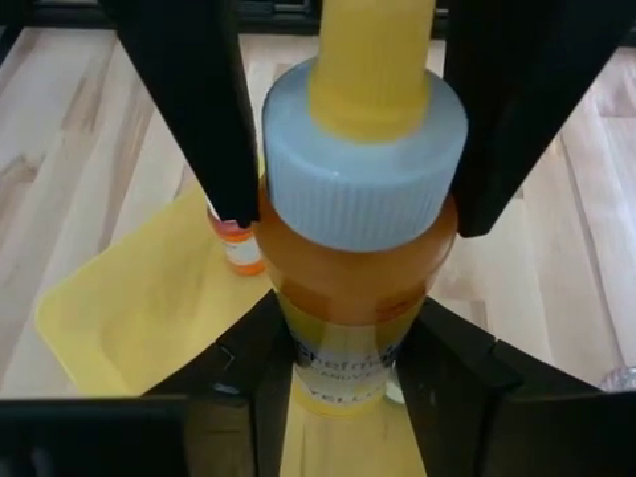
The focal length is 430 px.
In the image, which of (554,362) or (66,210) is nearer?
(554,362)

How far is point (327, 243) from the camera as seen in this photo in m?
0.06

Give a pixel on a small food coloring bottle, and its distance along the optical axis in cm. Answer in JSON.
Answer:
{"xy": [350, 227], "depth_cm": 5.8}

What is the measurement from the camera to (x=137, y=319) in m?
0.33

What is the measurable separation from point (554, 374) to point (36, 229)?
0.41 metres

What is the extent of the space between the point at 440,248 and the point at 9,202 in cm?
42.9

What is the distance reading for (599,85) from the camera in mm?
441

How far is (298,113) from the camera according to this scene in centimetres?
5.6

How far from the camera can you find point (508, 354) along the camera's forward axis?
7.2 cm

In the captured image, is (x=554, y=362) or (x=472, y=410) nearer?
(x=472, y=410)

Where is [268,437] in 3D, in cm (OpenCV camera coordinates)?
(-0.8, 3.3, 7.1)

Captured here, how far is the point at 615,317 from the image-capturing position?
0.33m

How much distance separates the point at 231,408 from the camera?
0.05 m

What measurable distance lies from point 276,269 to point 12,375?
0.34 meters

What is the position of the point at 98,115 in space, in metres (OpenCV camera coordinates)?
(-0.220, -0.123, 0.423)

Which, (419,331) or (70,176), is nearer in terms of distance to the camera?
(419,331)

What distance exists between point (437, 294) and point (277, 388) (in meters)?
0.28

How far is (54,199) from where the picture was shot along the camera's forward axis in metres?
0.38
